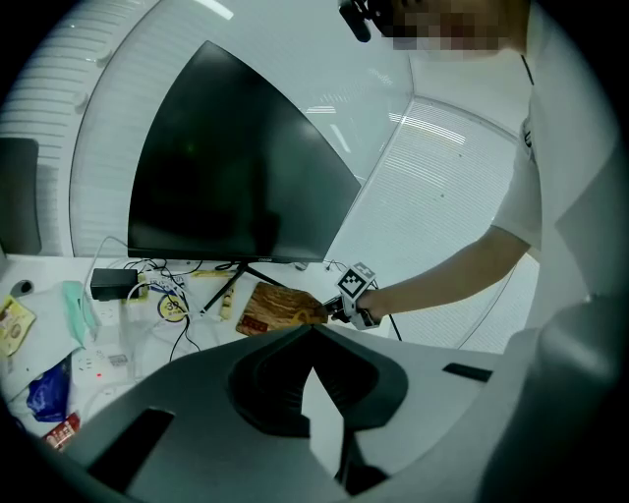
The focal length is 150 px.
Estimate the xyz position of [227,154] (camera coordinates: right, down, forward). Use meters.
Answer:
(-0.143, -0.161, 0.201)

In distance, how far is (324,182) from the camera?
0.40m

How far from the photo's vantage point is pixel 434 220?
780mm

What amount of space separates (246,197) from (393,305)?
38.8 cm

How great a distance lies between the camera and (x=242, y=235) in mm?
307

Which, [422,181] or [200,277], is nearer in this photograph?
[200,277]

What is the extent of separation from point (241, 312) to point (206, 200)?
26.2cm

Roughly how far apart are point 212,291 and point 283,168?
342mm

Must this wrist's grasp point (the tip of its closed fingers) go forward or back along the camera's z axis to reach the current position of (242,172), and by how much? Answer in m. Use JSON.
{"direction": "forward", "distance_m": 0.126}

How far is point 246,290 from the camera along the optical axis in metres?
0.40

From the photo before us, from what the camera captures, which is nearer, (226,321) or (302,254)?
(226,321)

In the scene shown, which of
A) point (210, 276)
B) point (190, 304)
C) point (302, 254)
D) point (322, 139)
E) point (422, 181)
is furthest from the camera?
point (422, 181)

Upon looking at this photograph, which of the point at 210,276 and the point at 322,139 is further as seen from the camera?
the point at 210,276

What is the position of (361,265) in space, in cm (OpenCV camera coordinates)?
(11.9, 3.6, 35.8)

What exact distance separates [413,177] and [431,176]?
130mm

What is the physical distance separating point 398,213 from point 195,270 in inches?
43.56

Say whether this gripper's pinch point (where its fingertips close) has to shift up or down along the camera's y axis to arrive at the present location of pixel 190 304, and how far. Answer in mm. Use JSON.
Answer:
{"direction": "down", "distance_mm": 58}

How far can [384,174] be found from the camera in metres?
0.96

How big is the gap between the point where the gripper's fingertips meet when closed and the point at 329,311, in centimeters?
29.2

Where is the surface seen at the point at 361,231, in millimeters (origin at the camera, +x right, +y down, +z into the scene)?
(346, -146, 1043)

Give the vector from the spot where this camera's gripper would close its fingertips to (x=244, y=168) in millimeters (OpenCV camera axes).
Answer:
(-133, -204, 124)

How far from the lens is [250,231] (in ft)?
1.04

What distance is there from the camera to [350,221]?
3.578 ft

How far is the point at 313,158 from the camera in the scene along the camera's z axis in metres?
0.33

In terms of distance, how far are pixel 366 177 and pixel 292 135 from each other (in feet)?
2.83

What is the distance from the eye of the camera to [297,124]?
247 millimetres

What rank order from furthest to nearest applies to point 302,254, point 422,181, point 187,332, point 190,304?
point 422,181 > point 302,254 > point 190,304 > point 187,332
